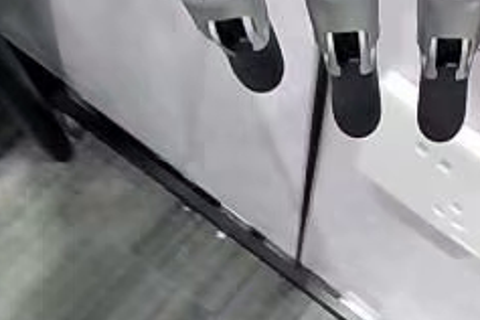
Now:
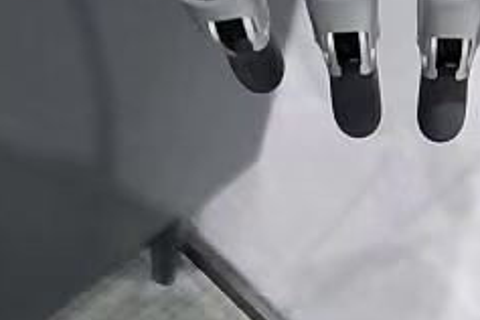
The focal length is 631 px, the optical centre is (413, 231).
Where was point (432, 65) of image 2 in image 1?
on the gripper
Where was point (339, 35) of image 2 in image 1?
on the gripper
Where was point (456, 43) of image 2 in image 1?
on the gripper
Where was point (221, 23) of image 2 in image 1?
on the gripper
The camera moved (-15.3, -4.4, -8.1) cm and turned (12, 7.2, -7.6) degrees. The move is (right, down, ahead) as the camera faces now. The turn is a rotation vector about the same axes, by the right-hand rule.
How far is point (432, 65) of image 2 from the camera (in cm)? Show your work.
Match in image 1: it moves with the camera, so can't triangulate
Depth by eye ≈ 16.8 cm
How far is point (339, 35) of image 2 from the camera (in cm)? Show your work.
Match in image 1: it moves with the camera, so can't triangulate
Depth by eye ≈ 15.7 cm
